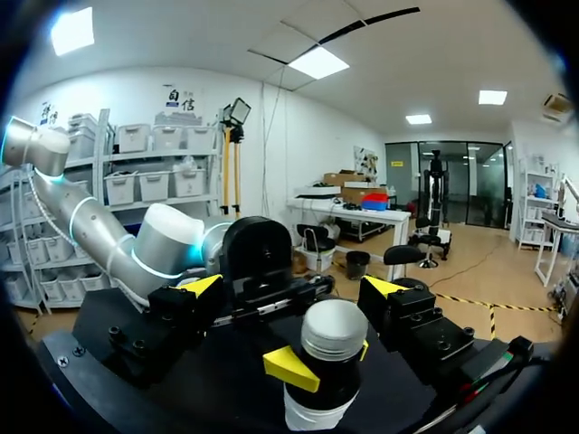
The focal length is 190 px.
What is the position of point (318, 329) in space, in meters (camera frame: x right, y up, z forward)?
(0.013, -0.061, 0.091)

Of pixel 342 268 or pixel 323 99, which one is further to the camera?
pixel 323 99

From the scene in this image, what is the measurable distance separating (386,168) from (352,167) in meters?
1.881

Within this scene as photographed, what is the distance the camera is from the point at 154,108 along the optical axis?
142.0 cm

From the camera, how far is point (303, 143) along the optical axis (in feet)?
9.231

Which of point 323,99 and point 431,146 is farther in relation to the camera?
point 431,146

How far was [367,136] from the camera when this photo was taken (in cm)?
405.3

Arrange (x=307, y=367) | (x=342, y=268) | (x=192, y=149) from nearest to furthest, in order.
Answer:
1. (x=307, y=367)
2. (x=192, y=149)
3. (x=342, y=268)

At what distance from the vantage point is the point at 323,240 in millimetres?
1789

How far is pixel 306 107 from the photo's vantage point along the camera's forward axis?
9.106 ft

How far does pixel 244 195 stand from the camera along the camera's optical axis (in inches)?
90.57

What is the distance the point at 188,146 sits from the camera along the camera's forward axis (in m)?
1.447

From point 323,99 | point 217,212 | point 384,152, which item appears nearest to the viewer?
point 217,212

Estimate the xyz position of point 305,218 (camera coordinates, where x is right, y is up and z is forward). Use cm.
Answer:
(13.9, -1.0, 249.8)

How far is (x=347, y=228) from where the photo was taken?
124.02 inches

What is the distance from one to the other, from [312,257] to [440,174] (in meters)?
2.119

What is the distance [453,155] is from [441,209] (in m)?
2.630

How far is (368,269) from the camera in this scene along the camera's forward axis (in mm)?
2090

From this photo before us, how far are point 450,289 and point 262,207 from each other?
2.470m

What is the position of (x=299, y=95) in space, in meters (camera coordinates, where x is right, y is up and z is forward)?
(0.085, 1.998, 2.663)

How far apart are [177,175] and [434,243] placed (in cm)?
294.0

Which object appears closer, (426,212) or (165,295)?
(165,295)

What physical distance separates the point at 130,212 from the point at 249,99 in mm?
2001
